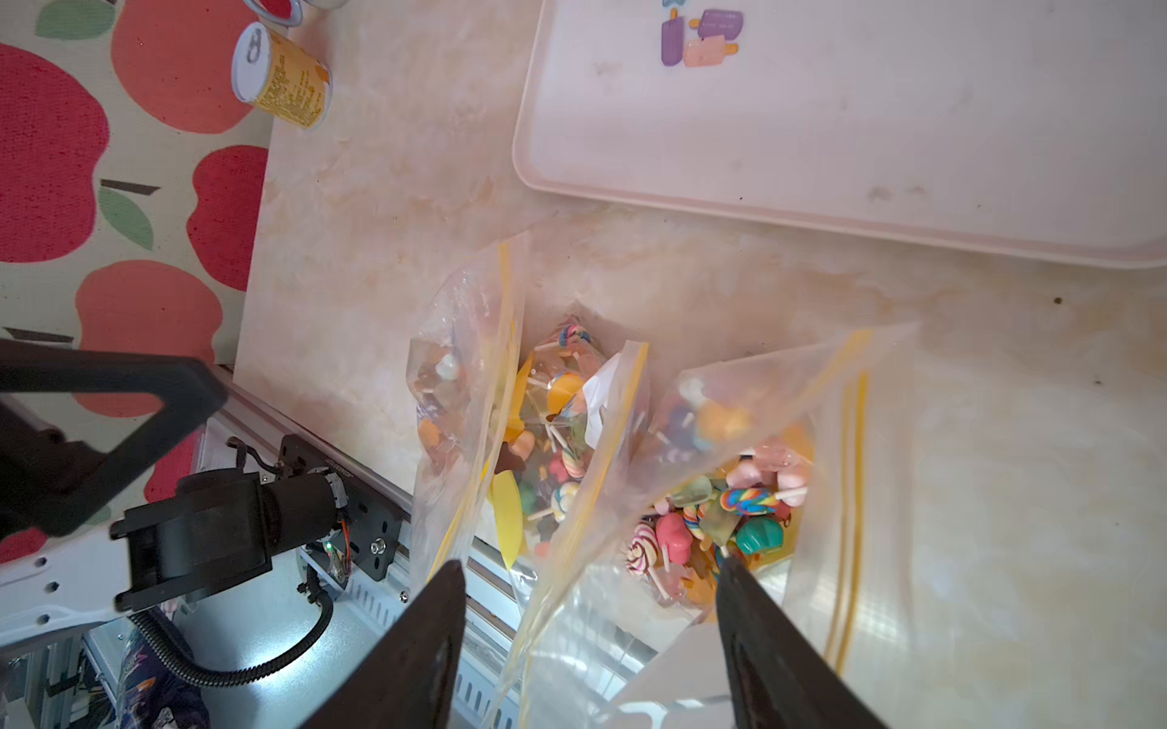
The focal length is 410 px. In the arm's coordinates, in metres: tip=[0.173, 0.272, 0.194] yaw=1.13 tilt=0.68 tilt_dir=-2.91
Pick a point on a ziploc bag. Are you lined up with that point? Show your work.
Ziploc bag: pixel (869, 624)
Where the gripper would land if lowered vertically: (720, 453)
Error right in the image ≈ 0.077 m
Error up in the image ≈ -0.080 m
Image right, in the arm's axes = (cos(yaw), sin(yaw)) = (cos(1.13), sin(1.13)) = (0.427, 0.904)
Image up, in the arm's axes = (-sin(yaw), cos(yaw)) = (-0.904, 0.427)
Move = error right × image right + error up × image up = 0.077 × (0.427, 0.904) + (-0.080) × (-0.904, 0.427) = (0.105, 0.035) m
Target = tip + move = (0.173, 0.272) + (0.105, 0.035) = (0.278, 0.307) m
Distance to move = √(0.105² + 0.035²) = 0.111 m
Lined up (within 0.02 m)? 0.111 ≥ 0.02, so no
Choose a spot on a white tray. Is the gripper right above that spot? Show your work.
White tray: pixel (942, 123)
Where the gripper would land if lowered vertically: (720, 453)
Error right in the image ≈ 0.115 m
Error up in the image ≈ 0.171 m
Image right, in the arm's axes = (cos(yaw), sin(yaw)) = (cos(1.13), sin(1.13)) = (0.427, 0.904)
Image up, in the arm's axes = (-sin(yaw), cos(yaw)) = (-0.904, 0.427)
Move = error right × image right + error up × image up = 0.115 × (0.427, 0.904) + 0.171 × (-0.904, 0.427) = (-0.105, 0.177) m
Target = tip + move = (0.173, 0.272) + (-0.105, 0.177) = (0.068, 0.449) m
Distance to move = √((-0.105)² + 0.177²) = 0.206 m
Lined up (within 0.02 m)? 0.206 ≥ 0.02, so no
